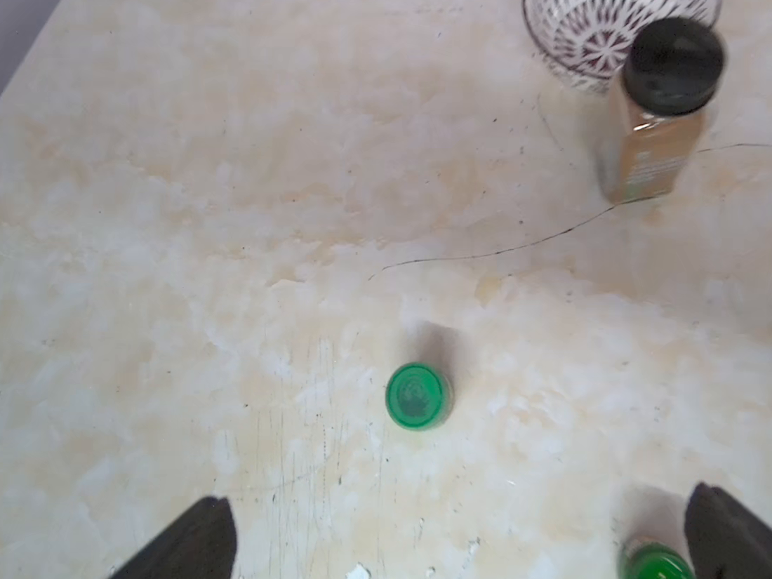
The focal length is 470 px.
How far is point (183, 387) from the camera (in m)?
0.311
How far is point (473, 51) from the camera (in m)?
0.362
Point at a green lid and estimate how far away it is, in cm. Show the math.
Location: (415, 390)
Edge pixels: (386, 387), (445, 405)
Size in the image = sqrt((445 - 386)^2 + (405 - 387)^2) = 62 px
Physical size ≈ 3.3 cm
Depth = focal length * physical size / size in the image = 470 * 3.3 / 62 = 25.0 cm
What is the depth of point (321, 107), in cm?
36.6
